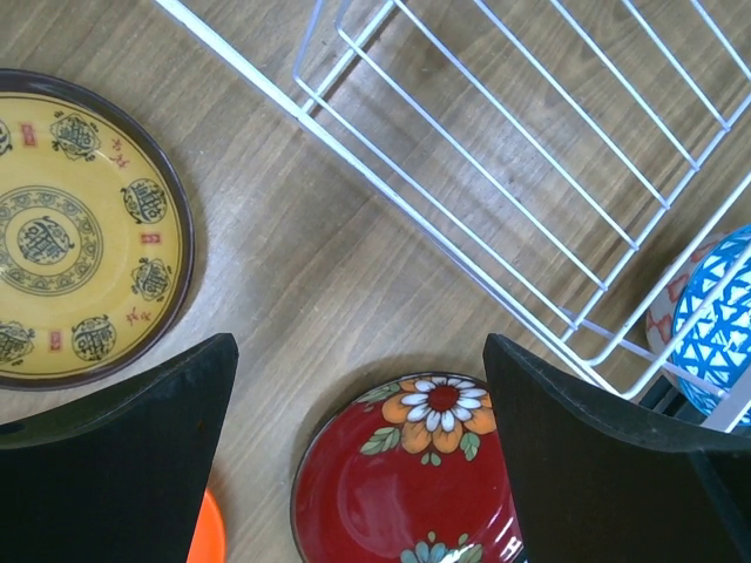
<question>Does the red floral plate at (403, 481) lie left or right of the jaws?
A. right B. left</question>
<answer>A.</answer>
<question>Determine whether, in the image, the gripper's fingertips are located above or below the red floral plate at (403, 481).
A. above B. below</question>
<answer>A.</answer>
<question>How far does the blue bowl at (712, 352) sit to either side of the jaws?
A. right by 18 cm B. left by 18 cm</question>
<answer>A.</answer>
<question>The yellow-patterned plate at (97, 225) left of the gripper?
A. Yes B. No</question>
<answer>A.</answer>
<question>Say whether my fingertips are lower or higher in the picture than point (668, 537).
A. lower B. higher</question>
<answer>B.</answer>
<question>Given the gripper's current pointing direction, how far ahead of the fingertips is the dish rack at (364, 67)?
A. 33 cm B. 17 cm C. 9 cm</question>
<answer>B.</answer>
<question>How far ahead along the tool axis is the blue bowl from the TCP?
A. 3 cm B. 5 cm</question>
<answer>B.</answer>
